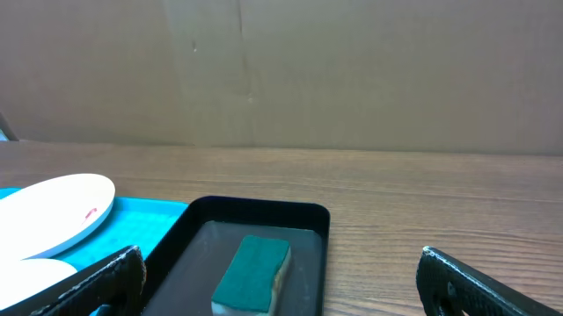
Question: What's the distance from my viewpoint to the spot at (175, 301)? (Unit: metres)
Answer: 0.292 m

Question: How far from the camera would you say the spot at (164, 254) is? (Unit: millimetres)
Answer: 321 mm

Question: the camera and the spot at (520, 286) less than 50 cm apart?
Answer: yes

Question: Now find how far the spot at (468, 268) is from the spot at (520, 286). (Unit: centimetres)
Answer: 31.0 cm

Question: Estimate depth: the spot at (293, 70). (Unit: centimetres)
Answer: 56.5 cm

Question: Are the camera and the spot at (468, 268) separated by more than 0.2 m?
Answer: no

